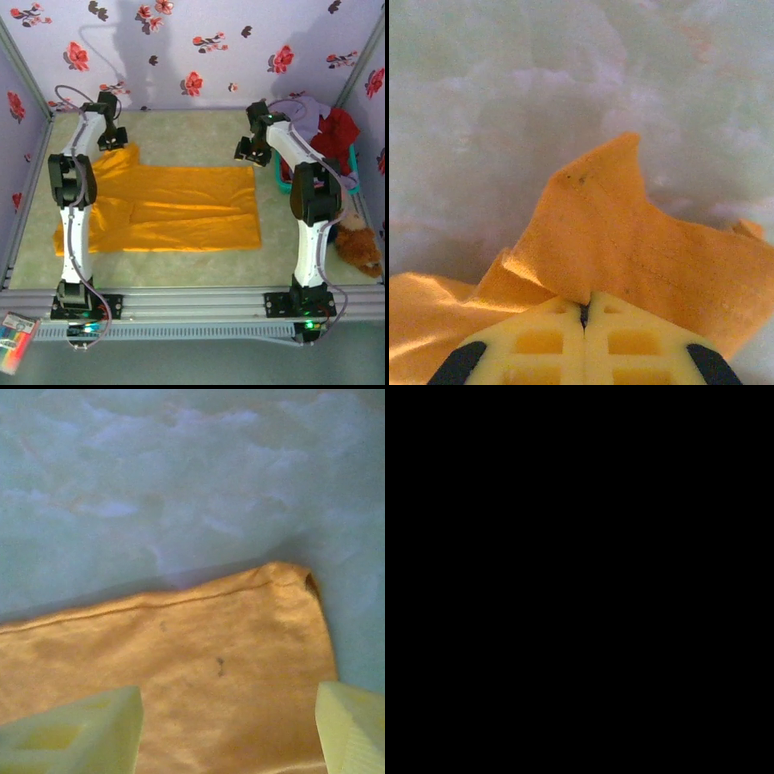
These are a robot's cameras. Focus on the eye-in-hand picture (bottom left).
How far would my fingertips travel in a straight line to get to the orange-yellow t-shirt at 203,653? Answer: 0.077 meters
